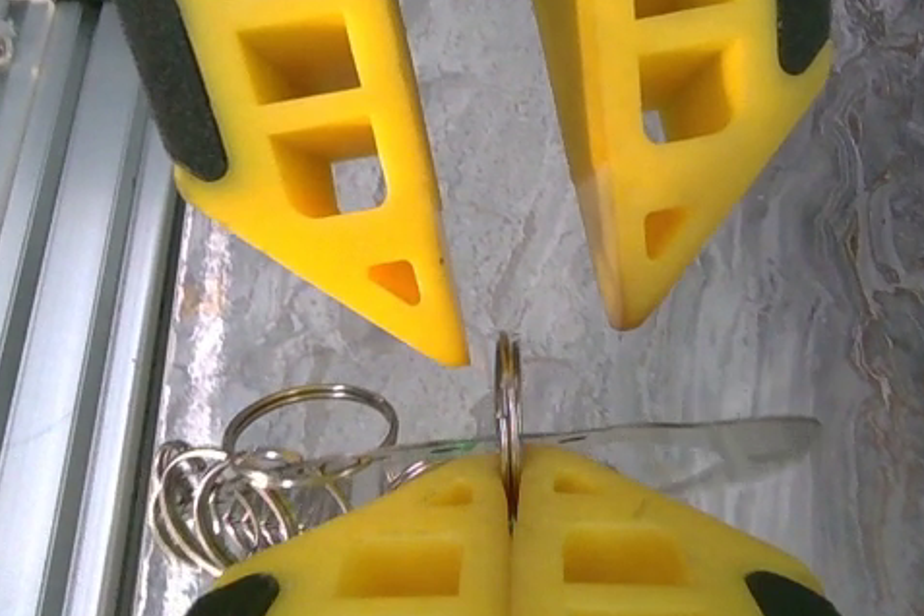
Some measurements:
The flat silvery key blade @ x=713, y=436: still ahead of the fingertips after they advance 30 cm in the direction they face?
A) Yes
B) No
B
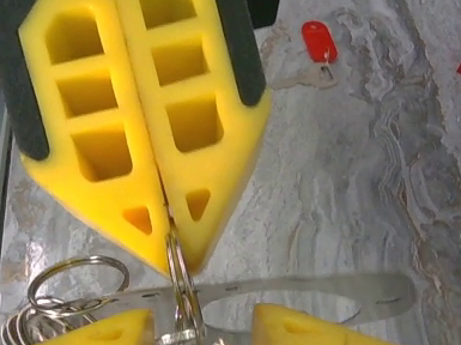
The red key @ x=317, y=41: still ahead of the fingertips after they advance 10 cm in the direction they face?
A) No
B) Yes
B
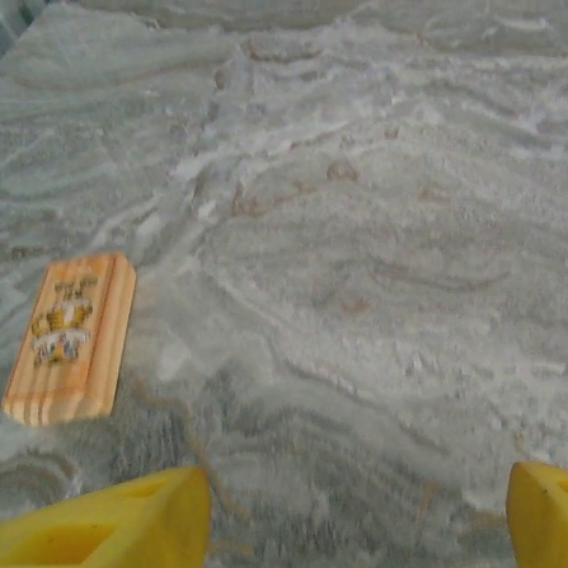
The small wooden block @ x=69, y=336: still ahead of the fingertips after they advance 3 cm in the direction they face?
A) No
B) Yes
B
